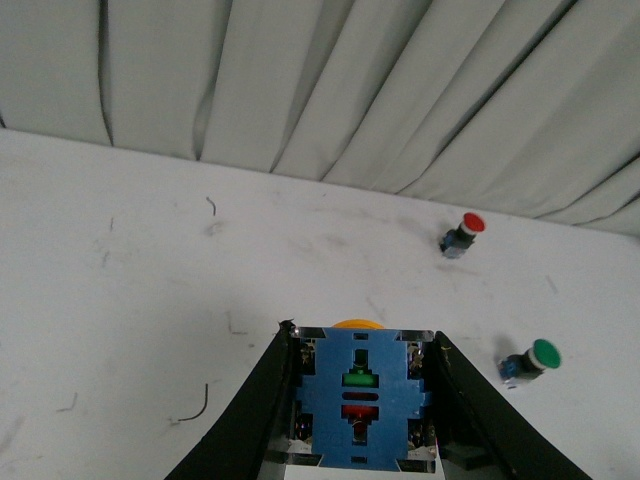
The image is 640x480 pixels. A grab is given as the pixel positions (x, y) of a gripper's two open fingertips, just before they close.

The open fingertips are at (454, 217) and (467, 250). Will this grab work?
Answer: Yes

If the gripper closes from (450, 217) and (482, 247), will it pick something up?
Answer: Yes

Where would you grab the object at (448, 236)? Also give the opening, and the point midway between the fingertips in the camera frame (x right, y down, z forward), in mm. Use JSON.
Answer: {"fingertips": [[449, 222], [478, 245]], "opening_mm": 56, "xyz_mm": [218, -17, 610]}

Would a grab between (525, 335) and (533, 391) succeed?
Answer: Yes

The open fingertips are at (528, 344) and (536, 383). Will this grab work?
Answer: Yes

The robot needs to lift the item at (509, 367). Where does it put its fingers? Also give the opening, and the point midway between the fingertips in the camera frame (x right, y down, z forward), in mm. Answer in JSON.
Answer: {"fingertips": [[515, 342], [547, 384]], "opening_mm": 58, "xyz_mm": [261, 147, 491]}

